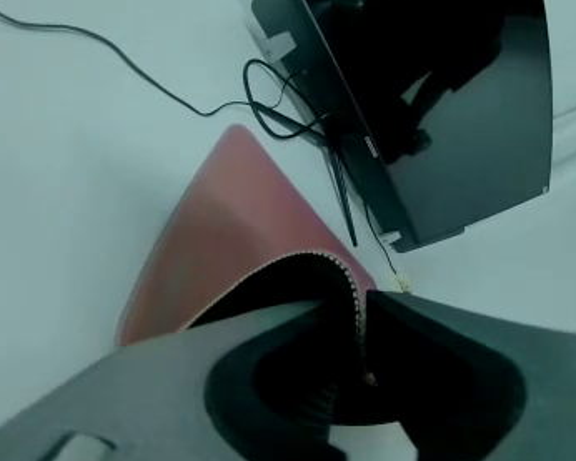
Give me the direct distance from the spot at <233, 278> to the spot at <268, 60>. Measure in inches.
approximately 14.7 inches

The spot at <538, 37> and the spot at <227, 15>: distance? Measure in inches.
approximately 20.0 inches

If I drew a straight line from the spot at <530, 123> to the spot at <273, 94>, how long would it be? Measure in inches.
approximately 19.0 inches

When you look at this picture and think about how far things are from the camera, which would you say is nearer, the spot at <268, 60> or the spot at <227, 15>?
the spot at <227, 15>

Between the spot at <455, 270> and the spot at <538, 37>, what's closest to the camera?
the spot at <538, 37>

